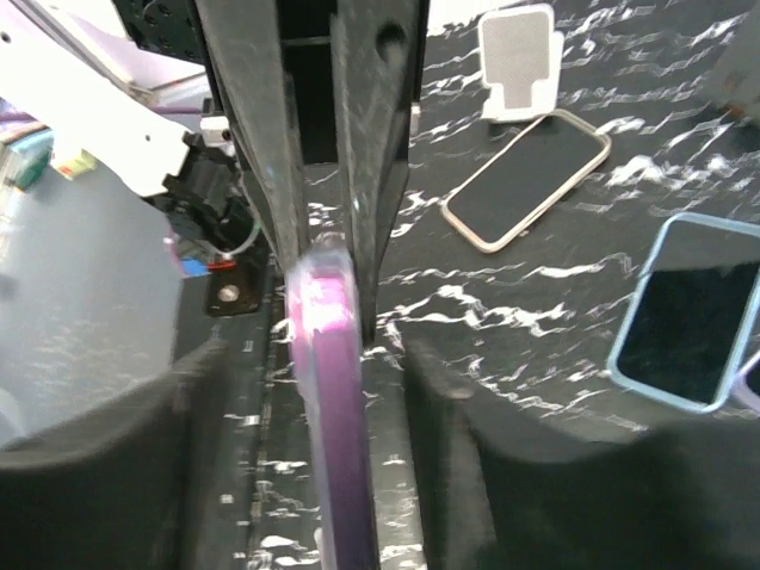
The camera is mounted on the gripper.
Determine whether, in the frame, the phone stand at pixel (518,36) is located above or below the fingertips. above
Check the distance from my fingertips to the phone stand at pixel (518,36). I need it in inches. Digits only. 17.2
